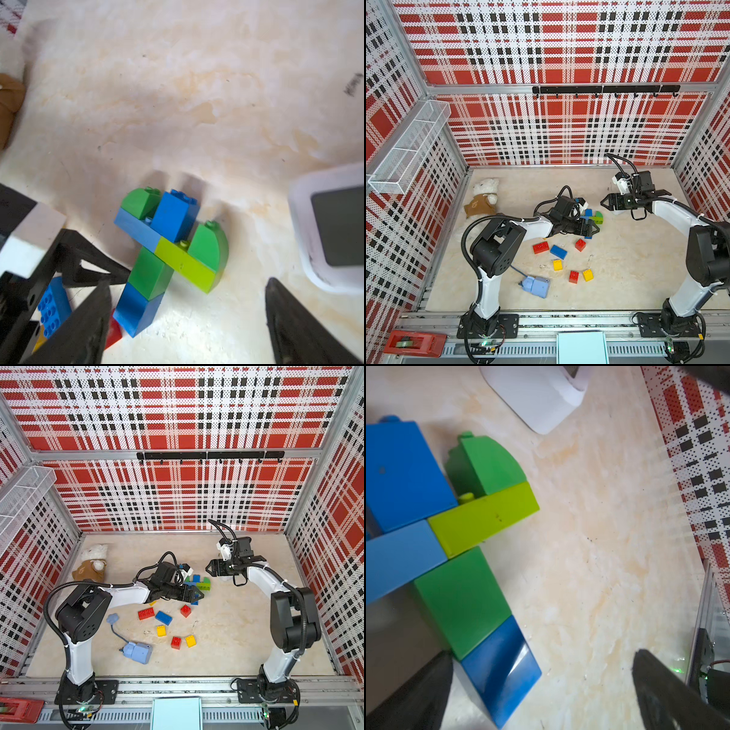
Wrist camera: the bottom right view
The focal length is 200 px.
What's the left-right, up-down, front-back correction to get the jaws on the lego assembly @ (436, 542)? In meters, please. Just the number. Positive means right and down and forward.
-0.046, -0.049, 0.018
